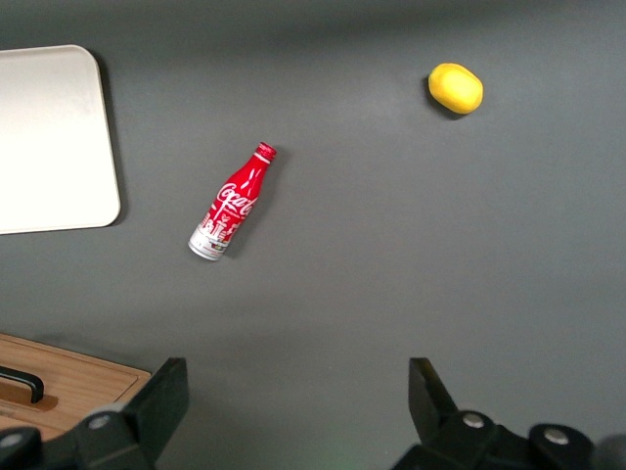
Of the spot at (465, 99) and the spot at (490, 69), the spot at (490, 69) is lower.
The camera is 0.59 meters above the table.
